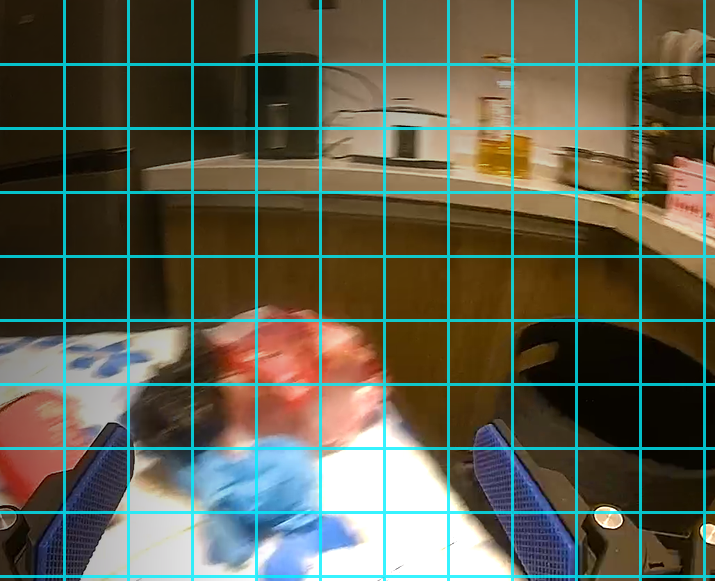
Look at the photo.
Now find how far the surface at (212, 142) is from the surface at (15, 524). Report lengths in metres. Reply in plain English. Estimated: 1.217 m.
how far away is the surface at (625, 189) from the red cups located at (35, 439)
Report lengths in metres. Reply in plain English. About 1.322 m, straight-line.
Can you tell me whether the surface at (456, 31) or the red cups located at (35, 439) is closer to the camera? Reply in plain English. The red cups located at (35, 439) is nearer.
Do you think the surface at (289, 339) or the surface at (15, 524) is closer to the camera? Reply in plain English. The surface at (15, 524) is closer to the camera.
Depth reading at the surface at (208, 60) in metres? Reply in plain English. That's 1.029 m.
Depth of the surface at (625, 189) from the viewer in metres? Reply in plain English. That's 1.026 m.
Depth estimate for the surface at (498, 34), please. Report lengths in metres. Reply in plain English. Somewhere near 1.137 m.
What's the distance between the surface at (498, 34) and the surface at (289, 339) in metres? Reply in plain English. I'd say 1.285 m.
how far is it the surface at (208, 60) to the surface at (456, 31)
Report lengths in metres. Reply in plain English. It's about 0.756 m.
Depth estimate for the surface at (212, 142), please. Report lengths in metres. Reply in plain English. The camera is 1.121 m from the surface at (212, 142).
